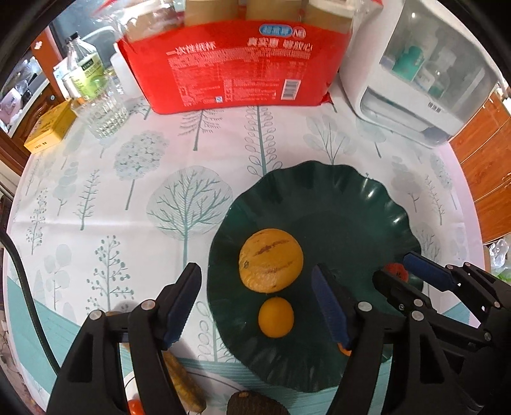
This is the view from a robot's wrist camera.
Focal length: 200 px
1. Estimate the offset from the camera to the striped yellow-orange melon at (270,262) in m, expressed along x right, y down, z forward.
(0.012, 0.034, 0.138)
